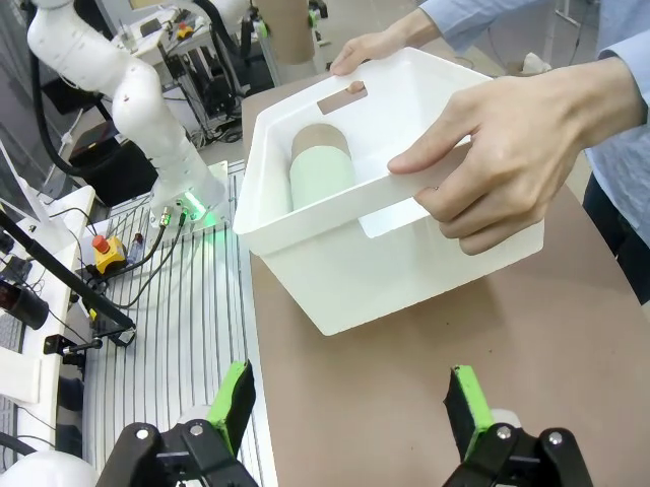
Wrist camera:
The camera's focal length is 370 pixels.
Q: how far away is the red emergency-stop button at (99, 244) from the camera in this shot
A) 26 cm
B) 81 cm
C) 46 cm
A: B
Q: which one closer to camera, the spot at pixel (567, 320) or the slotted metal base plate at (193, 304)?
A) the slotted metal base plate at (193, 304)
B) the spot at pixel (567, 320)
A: B
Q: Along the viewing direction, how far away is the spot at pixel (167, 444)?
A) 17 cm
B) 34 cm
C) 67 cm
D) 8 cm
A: D
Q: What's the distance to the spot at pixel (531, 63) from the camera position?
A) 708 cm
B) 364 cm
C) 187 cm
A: C
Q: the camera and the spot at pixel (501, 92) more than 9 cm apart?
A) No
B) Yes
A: B
